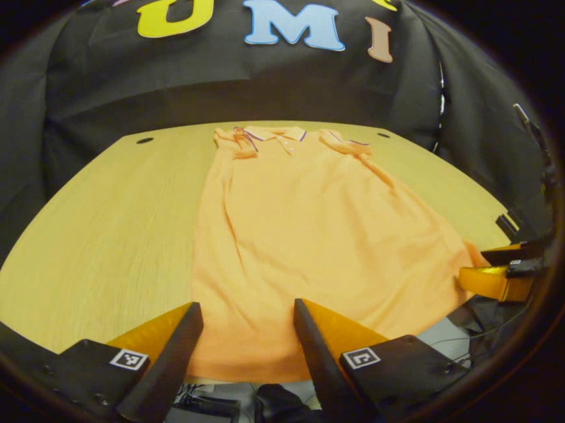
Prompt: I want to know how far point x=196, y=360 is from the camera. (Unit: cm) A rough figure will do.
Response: 11 cm or so.

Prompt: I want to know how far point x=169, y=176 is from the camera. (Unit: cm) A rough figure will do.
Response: 33 cm or so.

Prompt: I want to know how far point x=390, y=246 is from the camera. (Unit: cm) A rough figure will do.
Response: 22 cm or so.

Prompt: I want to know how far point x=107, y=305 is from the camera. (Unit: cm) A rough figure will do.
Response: 13 cm or so.

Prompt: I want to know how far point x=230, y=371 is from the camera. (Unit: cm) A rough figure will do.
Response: 10 cm or so.

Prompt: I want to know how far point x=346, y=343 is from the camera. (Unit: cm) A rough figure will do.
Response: 9 cm or so.

